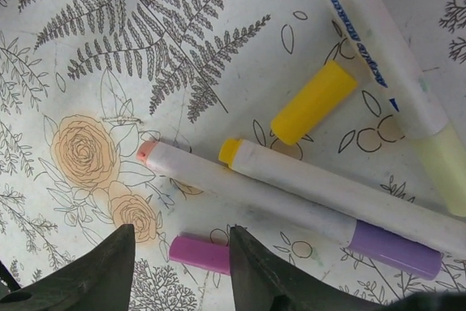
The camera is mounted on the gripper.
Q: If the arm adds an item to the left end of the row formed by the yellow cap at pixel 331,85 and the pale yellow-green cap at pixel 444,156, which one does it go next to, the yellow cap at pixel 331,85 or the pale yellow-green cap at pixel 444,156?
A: The yellow cap
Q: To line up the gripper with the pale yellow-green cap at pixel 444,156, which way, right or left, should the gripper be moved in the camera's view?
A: Right
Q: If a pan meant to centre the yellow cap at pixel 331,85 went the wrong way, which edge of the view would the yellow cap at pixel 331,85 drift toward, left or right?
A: Right
